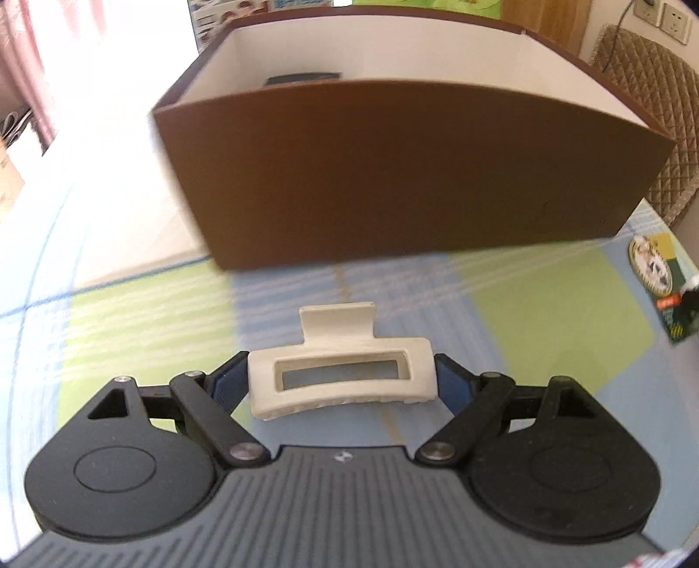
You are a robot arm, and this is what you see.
Prompt: I want to know how far the point at (x=368, y=484) is from the camera.
Response: 5.1 cm

Prompt: Please report the distance between the lens and the point at (x=322, y=412).
Response: 16.1 cm

Prompt: How far does the camera sit from the open brown box at (x=415, y=174)?
Response: 15.6 cm

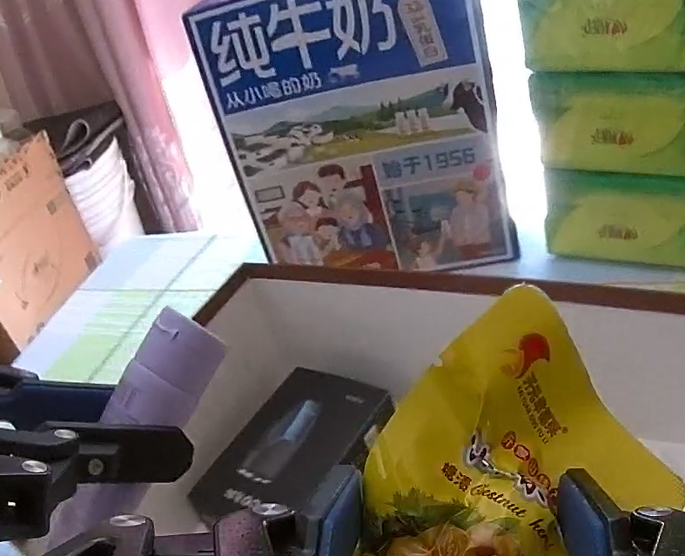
Prompt: I want to know how far the point at (x=192, y=524) is from the camera.
Response: 41.4 cm

Prompt: Please report the distance between the lens and the point at (x=28, y=476).
Response: 14.6 cm

Prompt: How far does the camera sit from the point at (x=77, y=465)?
Response: 17.5 cm

